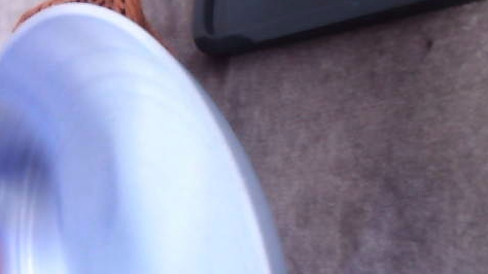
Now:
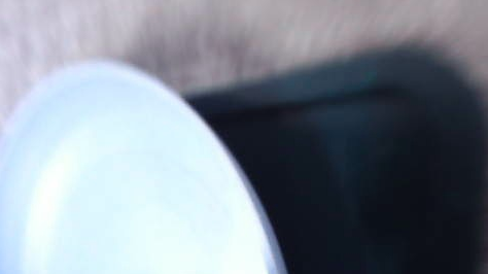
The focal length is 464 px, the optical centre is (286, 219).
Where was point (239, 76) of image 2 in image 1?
out of view
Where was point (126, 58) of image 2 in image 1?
out of view
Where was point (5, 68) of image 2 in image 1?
out of view
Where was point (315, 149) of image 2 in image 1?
out of view
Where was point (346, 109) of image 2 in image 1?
out of view
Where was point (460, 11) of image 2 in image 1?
out of view
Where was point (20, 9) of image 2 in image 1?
out of view
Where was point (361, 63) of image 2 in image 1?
out of view
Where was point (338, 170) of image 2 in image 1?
out of view
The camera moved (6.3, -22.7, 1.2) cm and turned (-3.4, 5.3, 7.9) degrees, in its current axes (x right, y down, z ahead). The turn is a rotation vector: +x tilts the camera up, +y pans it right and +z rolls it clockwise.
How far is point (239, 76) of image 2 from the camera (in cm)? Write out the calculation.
In image 1: out of view, so can't triangulate
Depth: about 16.1 cm
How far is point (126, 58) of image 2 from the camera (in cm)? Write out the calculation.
In image 1: out of view, so can't triangulate
Depth: about 19.8 cm
